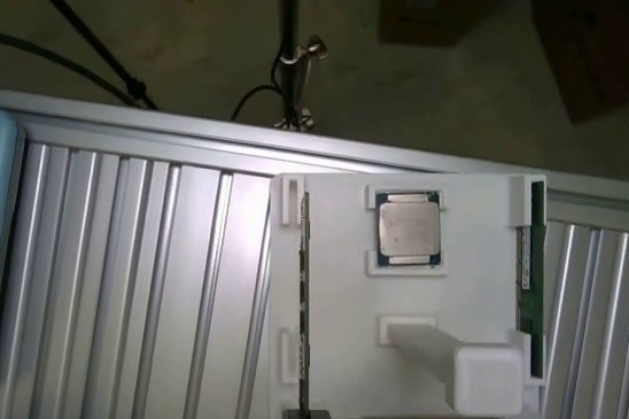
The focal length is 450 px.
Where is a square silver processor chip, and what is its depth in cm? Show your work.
Position in the image: (408, 215)
Opposite edges: (408, 193), (409, 265)
Apparent size = sqrt((409 - 408)^2 + (265 - 193)^2) = 72 px
Real size ≈ 5.1 cm
Distance from the camera = focal length * real size / apparent size = 450 * 5.1 / 72 = 31.9 cm
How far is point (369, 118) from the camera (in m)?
1.175
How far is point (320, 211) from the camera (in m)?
0.335
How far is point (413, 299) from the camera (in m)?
0.332
